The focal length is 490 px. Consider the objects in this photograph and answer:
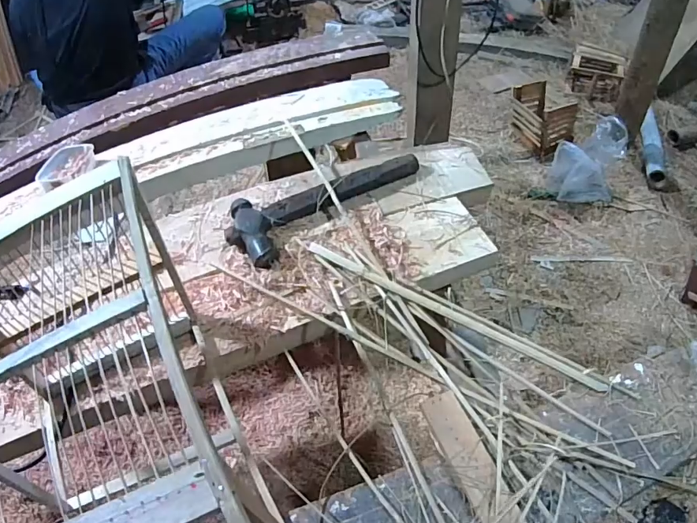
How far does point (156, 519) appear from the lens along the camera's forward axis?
192 millimetres

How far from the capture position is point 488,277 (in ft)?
4.049

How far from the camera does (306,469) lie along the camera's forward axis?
32.15 inches

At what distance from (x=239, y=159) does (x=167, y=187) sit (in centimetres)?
12.9

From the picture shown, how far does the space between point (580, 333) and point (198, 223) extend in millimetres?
941

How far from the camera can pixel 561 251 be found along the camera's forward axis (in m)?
1.314

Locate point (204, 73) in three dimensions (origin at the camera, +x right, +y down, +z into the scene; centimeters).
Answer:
(-29.3, -37.7, 89.0)

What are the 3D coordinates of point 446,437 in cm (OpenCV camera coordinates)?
(8.8, 16.2, 42.0)

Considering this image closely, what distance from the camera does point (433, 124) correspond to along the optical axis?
4.295 feet

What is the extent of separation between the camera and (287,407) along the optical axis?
3.003 ft

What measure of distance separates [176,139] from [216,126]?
7.2 centimetres

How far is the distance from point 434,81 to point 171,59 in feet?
3.091

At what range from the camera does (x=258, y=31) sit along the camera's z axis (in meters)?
2.220

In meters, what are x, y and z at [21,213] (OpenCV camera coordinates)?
(-0.292, -0.051, 0.358)

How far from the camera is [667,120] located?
1.927 m

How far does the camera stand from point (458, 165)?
2.298 ft
